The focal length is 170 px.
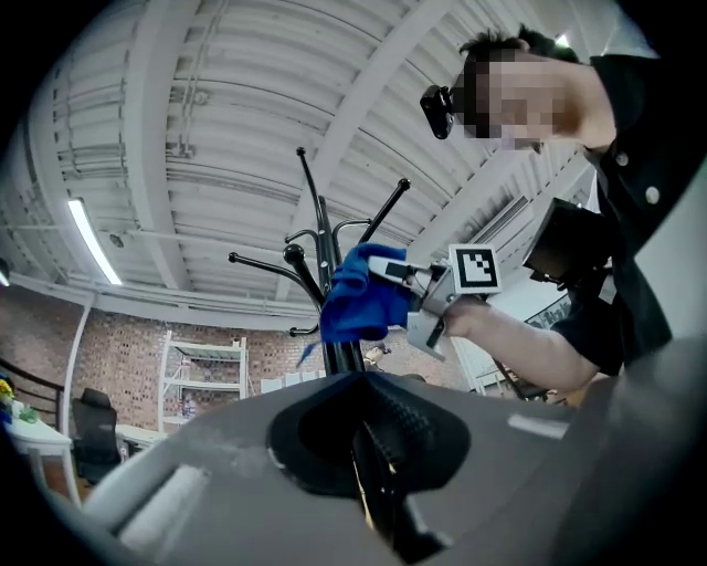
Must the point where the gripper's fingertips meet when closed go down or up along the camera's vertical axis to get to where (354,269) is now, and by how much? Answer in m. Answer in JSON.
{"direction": "up", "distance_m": 0.080}

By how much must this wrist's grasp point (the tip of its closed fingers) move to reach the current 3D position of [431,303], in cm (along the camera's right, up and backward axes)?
(8.5, 3.4, -9.9)

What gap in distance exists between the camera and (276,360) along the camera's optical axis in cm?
237.2

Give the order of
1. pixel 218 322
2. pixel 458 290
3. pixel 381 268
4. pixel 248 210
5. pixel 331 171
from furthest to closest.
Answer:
1. pixel 218 322
2. pixel 248 210
3. pixel 331 171
4. pixel 381 268
5. pixel 458 290

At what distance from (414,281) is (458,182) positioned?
236.3cm

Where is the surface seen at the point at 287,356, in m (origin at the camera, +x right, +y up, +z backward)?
(-1.191, -1.109, -2.497)

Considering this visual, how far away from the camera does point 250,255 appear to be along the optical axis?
2.021 metres

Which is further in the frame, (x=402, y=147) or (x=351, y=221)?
(x=402, y=147)

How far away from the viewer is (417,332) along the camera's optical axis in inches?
8.72

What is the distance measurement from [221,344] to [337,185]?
2.745 metres

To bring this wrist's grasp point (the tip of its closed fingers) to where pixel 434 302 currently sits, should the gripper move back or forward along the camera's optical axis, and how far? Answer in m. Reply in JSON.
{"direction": "forward", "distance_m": 0.097}

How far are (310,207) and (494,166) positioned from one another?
87.49 inches

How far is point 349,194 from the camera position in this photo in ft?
5.534

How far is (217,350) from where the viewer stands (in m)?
1.621

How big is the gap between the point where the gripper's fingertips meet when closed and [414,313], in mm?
138

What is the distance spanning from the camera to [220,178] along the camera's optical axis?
3.791 ft

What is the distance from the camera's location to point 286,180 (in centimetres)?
140.2

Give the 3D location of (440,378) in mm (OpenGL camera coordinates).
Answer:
(2068, -2327, -3781)

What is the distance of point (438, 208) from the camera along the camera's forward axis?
2.044 meters

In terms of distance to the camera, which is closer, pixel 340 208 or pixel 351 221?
pixel 351 221

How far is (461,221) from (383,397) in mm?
2510

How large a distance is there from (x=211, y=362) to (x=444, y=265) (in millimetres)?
3010

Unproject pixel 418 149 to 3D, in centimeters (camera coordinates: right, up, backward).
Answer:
(59.8, 144.7, -137.8)

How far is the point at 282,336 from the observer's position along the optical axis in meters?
2.644

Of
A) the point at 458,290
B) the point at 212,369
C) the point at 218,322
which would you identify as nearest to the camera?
the point at 458,290

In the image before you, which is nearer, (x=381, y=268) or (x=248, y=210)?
(x=381, y=268)

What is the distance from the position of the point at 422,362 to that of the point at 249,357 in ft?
12.259
